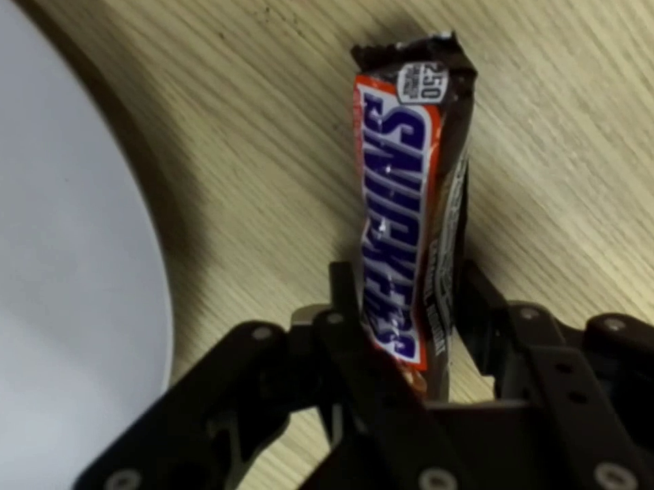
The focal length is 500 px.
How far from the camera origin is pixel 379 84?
129mm

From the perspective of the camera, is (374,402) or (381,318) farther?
(381,318)

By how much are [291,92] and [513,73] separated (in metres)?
0.066

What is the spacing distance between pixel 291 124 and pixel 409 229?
52 mm

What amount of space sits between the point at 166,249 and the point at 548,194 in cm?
13.1

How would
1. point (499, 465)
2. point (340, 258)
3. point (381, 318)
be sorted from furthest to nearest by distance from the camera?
point (340, 258)
point (381, 318)
point (499, 465)

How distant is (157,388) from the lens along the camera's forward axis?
191mm

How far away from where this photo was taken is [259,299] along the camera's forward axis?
0.183 metres

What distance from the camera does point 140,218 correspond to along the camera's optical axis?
15.9cm

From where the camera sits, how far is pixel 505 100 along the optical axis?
5.93 inches

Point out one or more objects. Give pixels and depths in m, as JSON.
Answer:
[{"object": "grey plate", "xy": [23, 237], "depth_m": 0.171}]

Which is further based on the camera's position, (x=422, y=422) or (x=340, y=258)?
(x=340, y=258)

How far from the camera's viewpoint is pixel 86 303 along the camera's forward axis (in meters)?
0.181

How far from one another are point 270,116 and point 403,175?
5.0cm

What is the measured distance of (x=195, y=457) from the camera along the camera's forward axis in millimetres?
83

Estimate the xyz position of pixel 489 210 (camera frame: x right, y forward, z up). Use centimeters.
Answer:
(5.3, 16.5, 1.1)

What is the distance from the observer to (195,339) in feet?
0.628

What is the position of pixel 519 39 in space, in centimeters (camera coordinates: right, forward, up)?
(5.5, 14.3, 5.9)
